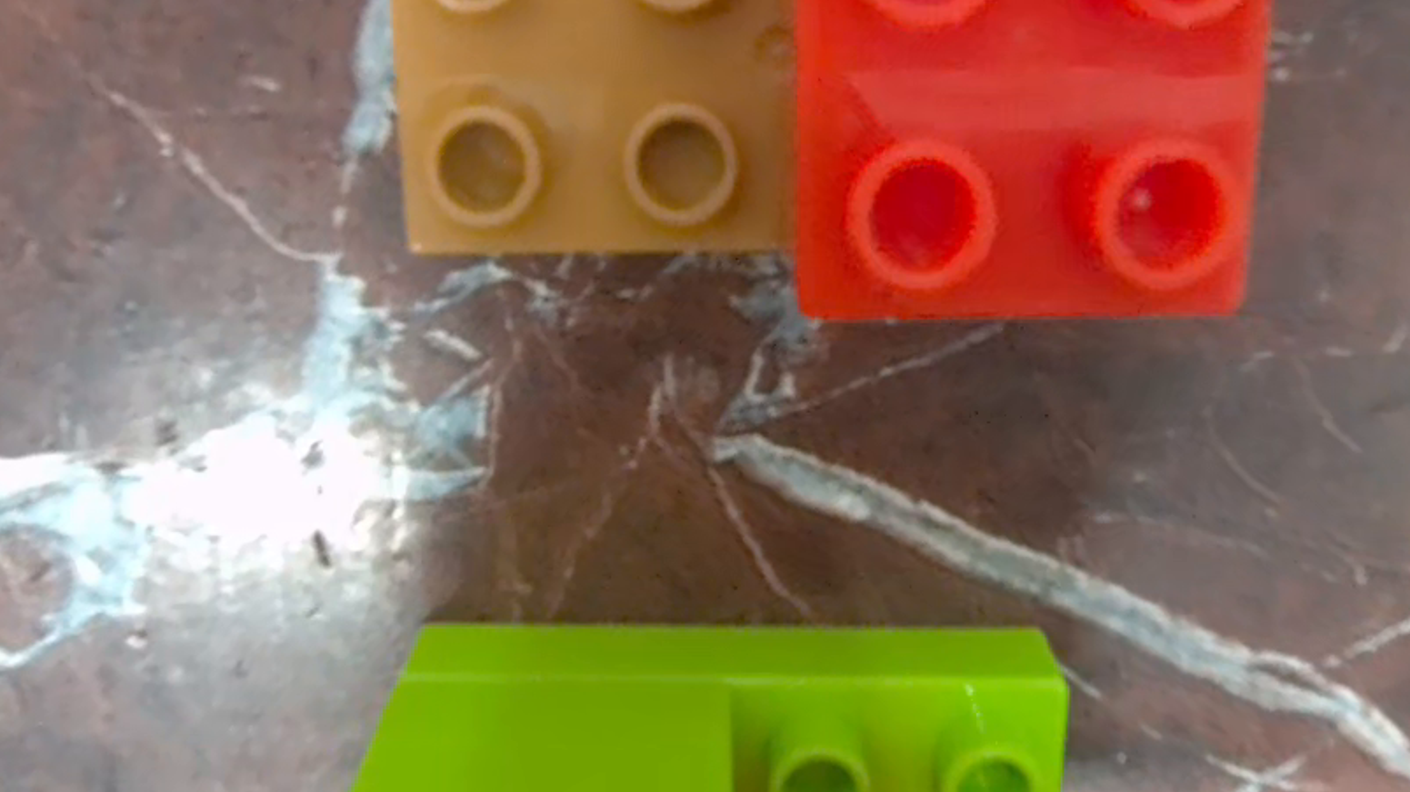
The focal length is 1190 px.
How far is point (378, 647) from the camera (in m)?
0.121
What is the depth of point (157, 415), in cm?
11.5
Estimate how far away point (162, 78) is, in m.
0.108
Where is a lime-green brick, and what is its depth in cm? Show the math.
Pixel: (545, 727)
Edges: (380, 727), (1063, 729)
Span in pixels = √((1063 - 380)² + (729 - 727)²) = 683 px
True span ≈ 6.1 cm
Distance from the camera = focal length · true span / span in pixels = 1190 · 6.1 / 683 = 10.6 cm
